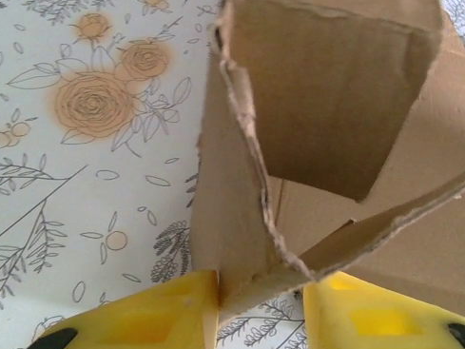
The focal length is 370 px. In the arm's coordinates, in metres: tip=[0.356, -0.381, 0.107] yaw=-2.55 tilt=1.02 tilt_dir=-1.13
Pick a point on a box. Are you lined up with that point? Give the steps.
Box: at (328, 84)
Going straight down, the gripper lands at: (218, 324)
Offset right in the picture ≈ 0.003 m
Offset up in the picture ≈ 0.027 m
Picture right, in the arm's axes = (cos(yaw), sin(yaw)) = (cos(-2.55), sin(-2.55)) = (-0.830, -0.558)
Picture up, in the arm's axes = (-sin(yaw), cos(yaw)) = (0.558, -0.830)
Move = offset right * picture right + offset up * picture up = 0.003 * (-0.830, -0.558) + 0.027 * (0.558, -0.830) = (0.013, -0.024) m
New position = tip + move = (0.356, -0.381) + (0.013, -0.024) = (0.369, -0.405) m
Distance to move = sqrt(0.013^2 + (-0.024)^2) = 0.027 m
Lined up (within 0.02 m)? 0.027 >= 0.02, so no
